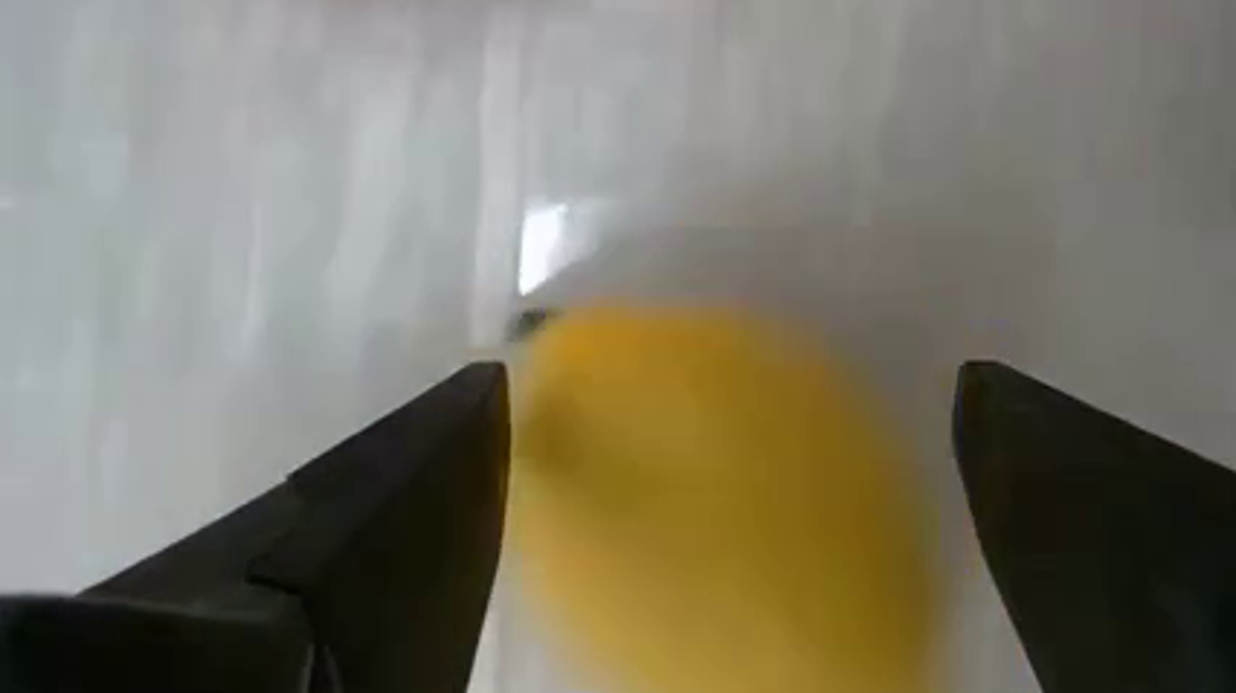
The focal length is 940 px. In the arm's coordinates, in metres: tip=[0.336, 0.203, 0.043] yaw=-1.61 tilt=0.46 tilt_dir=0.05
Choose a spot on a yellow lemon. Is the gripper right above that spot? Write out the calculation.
Yellow lemon: at (712, 514)
Spot straight below the gripper: (727, 400)
Offset right in the picture: about -0.002 m
Offset up in the picture: about -0.016 m
Picture right, in the arm's axes = (cos(yaw), sin(yaw)) = (cos(-1.61), sin(-1.61)) = (-0.039, -0.999)
Picture up, in the arm's axes = (-sin(yaw), cos(yaw)) = (0.999, -0.039)
Move = offset right * picture right + offset up * picture up = -0.002 * (-0.039, -0.999) + (-0.016) * (0.999, -0.039) = (-0.016, 0.003) m
Target = tip + move = (0.336, 0.203) + (-0.016, 0.003) = (0.320, 0.206) m
Distance to move = sqrt((-0.016)^2 + 0.003^2) = 0.016 m
Lined up (within 0.02 m)? 0.016 < 0.02, so yes
